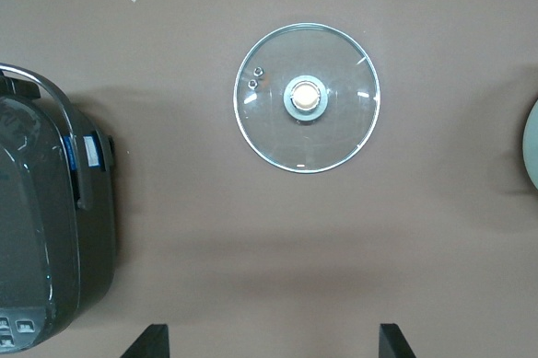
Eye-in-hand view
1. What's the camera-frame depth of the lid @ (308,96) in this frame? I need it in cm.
56cm
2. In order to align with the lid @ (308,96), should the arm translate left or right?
right
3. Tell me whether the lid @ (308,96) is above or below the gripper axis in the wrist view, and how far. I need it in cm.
up 18cm
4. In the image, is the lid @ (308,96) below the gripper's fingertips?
no
